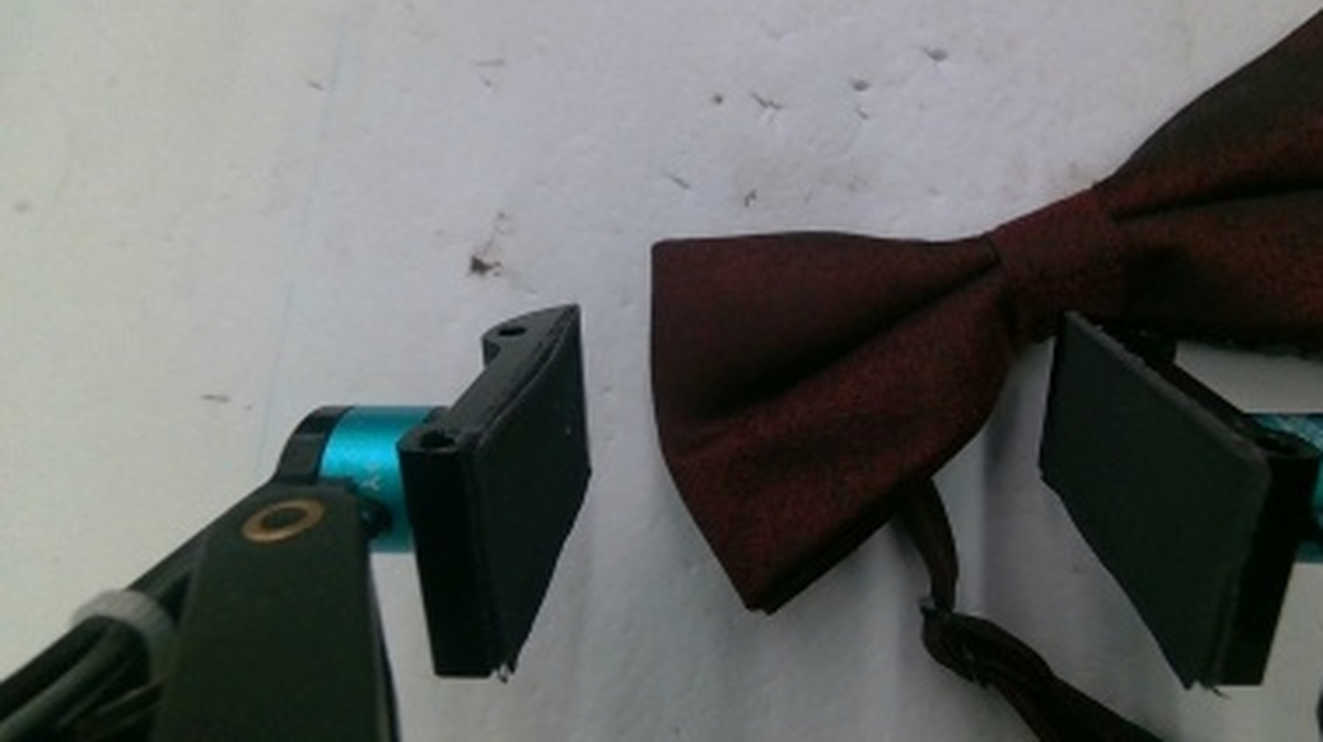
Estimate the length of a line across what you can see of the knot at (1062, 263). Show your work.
Physical size ≈ 1.6 cm
Edge pixels: (1009, 282), (1125, 243)
Size in pixels = √((1125 − 1009)² + (282 − 243)²) = 122 px
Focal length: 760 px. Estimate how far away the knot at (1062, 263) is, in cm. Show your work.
Distance from the camera = focal length × physical size ÷ size in pixels = 760 × 1.6 ÷ 122 = 10.0 cm
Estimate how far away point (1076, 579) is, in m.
0.109
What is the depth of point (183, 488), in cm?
14.0
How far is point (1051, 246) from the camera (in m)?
0.101
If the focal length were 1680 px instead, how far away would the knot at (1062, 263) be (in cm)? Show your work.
Distance from the camera = focal length × physical size ÷ size in pixels = 1680 × 1.6 ÷ 122 = 22.0 cm
